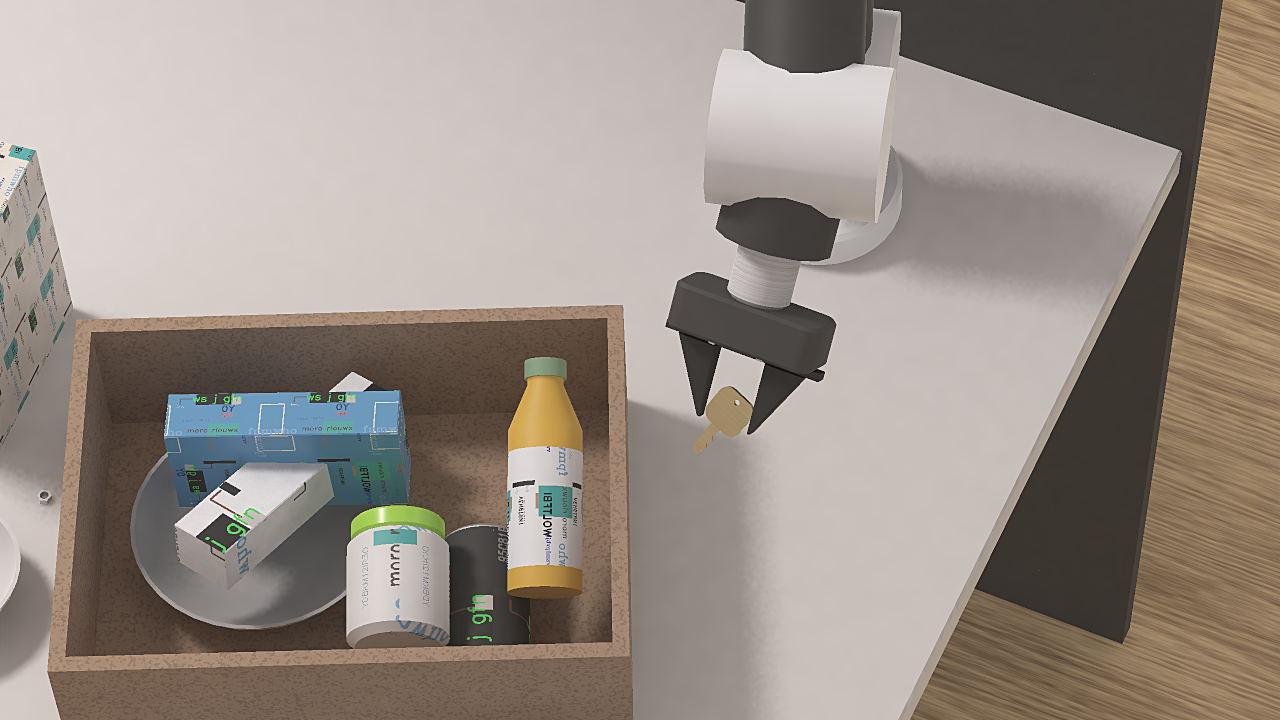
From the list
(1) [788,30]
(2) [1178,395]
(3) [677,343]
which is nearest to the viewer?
(1) [788,30]

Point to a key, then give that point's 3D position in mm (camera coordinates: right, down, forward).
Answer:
(725, 416), at (55, 36, 2529)

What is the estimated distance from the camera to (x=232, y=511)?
278.4 centimetres

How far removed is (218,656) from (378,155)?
55.5 cm

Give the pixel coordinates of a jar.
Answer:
[397,579]

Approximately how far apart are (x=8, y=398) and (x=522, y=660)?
0.495m

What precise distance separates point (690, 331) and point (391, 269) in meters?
0.586

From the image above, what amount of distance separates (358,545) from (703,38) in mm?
617

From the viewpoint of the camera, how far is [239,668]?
2698mm

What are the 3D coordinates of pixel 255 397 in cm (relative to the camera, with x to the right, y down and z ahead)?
(-27.6, 2.7, 281.8)

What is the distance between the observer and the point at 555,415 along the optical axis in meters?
2.786

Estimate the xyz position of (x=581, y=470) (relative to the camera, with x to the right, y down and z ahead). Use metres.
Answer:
(-0.042, 0.079, 2.793)

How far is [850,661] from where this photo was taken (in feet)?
9.274

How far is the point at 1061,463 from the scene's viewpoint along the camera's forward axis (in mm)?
3500

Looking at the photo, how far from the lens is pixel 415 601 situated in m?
2.737

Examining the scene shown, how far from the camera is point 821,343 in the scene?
2484mm

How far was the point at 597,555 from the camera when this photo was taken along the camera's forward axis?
2.881 meters

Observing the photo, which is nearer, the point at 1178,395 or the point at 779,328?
the point at 779,328

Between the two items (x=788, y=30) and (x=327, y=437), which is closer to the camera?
(x=788, y=30)
